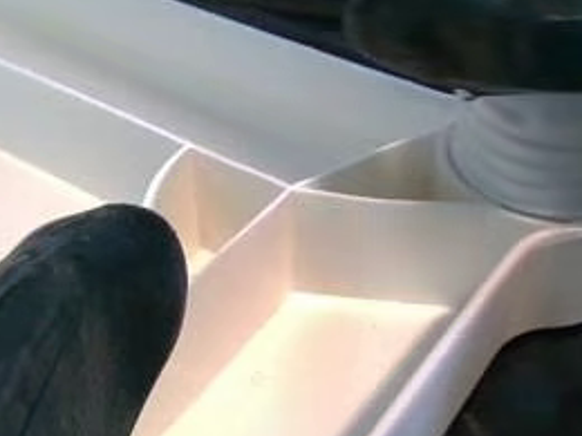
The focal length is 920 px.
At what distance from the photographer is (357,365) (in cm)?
19.3

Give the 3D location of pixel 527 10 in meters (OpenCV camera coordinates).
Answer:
(0.043, -0.037, 0.160)

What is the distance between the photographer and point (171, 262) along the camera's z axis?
0.320ft

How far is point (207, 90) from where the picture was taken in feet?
0.847

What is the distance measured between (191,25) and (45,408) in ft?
0.650

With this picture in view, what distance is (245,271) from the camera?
0.633 ft

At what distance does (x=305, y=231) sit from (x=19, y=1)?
5.55 inches

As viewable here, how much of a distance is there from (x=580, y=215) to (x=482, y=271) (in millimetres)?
25

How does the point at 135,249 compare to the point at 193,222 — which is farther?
the point at 193,222

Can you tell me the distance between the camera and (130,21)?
265 millimetres

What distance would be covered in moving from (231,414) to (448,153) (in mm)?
78

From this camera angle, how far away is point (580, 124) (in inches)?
7.30

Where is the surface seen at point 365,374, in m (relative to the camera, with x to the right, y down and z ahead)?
(0.016, 0.033, 0.191)

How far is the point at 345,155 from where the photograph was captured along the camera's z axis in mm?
240

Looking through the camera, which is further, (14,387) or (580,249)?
(580,249)

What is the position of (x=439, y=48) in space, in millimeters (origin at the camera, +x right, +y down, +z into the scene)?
(29, -32, 171)

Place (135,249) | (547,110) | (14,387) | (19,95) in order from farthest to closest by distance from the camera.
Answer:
(19,95)
(547,110)
(135,249)
(14,387)

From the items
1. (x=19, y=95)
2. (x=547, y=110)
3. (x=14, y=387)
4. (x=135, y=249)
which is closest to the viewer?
(x=14, y=387)

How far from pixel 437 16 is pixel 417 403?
0.072 m

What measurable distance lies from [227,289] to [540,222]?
0.069 meters

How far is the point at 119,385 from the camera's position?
0.282 ft

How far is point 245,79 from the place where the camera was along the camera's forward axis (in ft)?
0.823
